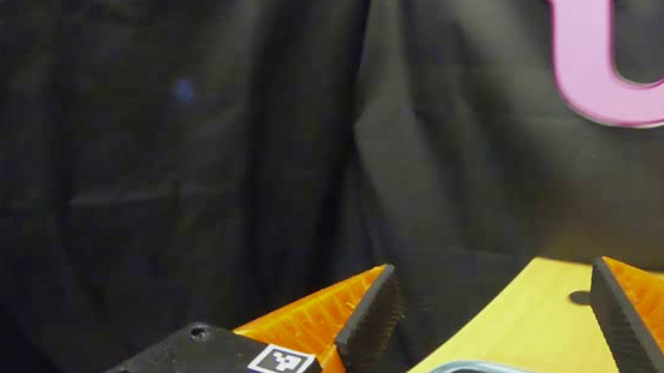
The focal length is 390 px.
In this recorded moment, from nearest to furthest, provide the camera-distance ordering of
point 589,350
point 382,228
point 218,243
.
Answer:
point 589,350 < point 218,243 < point 382,228

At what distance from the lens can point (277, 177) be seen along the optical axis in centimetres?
72.6

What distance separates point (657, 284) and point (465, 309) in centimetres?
79.7

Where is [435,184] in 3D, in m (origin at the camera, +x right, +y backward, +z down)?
(0.212, -0.779, -0.003)

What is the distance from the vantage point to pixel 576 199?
58.7cm

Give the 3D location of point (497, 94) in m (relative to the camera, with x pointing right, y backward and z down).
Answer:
(0.295, -0.629, -0.188)

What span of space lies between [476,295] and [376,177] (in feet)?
1.205

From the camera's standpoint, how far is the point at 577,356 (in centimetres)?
38.6

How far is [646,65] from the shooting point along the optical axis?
40.2 centimetres

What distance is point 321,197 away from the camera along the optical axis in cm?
80.8

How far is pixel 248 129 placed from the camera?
25.72 inches

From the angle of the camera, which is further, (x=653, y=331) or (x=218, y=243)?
(x=218, y=243)

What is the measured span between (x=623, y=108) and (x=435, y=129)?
1.226 ft

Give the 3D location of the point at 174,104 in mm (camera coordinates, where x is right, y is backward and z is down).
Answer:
(-259, -567, -122)

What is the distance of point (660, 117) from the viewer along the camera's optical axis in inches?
16.31

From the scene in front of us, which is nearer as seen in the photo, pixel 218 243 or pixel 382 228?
pixel 218 243

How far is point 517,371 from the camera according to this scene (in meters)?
0.321

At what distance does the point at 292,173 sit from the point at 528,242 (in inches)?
19.05

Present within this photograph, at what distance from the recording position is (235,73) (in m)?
0.612

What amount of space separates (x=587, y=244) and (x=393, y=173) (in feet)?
1.400

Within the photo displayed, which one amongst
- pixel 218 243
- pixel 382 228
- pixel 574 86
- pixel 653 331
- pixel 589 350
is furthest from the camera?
pixel 382 228

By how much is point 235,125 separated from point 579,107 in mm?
578

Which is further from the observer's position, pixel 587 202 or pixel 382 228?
pixel 382 228
